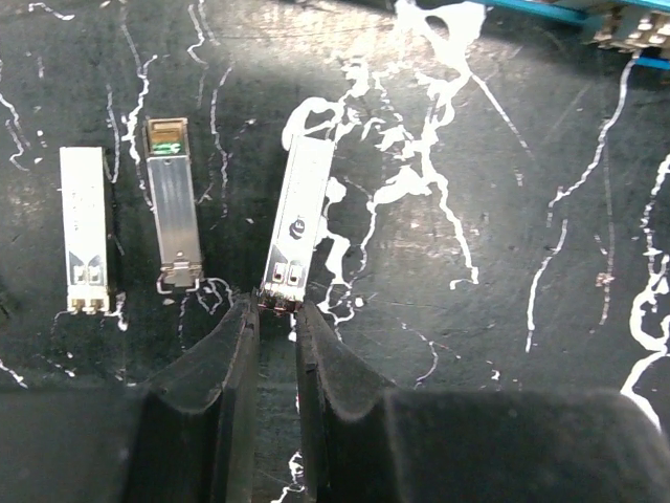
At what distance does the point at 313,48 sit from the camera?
0.142 m

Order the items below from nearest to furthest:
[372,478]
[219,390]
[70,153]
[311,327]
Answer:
[372,478]
[219,390]
[311,327]
[70,153]

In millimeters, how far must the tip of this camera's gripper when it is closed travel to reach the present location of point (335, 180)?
48

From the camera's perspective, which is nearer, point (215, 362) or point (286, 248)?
point (215, 362)

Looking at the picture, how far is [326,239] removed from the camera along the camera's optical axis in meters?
0.163

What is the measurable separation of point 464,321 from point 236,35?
0.131 metres

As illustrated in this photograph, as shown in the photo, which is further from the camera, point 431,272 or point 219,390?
point 431,272

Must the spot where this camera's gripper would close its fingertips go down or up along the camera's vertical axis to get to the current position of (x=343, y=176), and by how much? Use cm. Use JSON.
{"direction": "up", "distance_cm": 4.5}

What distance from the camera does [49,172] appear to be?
14.4 centimetres

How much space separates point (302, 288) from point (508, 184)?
82 millimetres

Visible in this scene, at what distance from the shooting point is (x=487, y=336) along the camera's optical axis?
0.184 metres

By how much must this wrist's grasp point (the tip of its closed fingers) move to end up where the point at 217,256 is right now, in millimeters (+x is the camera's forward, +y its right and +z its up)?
(13, -23, 17)

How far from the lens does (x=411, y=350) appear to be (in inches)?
7.20

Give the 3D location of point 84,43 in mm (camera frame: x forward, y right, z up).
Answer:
(133, -78, 65)

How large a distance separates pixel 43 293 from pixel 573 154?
0.196 meters

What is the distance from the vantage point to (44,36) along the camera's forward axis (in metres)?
0.131

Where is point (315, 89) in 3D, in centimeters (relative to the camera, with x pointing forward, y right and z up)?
(14.6, -0.6, 5.2)

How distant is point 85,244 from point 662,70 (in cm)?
19.5

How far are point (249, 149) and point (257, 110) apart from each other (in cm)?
1.3

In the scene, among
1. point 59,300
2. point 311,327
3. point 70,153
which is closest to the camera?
point 311,327

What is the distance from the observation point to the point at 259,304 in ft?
0.455

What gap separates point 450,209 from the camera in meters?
0.165

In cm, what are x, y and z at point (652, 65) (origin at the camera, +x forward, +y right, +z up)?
(15.6, 10.1, 5.9)

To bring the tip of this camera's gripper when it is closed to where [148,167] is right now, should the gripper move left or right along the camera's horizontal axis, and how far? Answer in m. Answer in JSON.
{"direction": "left", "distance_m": 0.041}

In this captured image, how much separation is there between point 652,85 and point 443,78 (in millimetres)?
69

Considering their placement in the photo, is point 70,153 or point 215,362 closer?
point 215,362

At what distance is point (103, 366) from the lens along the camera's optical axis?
0.171m
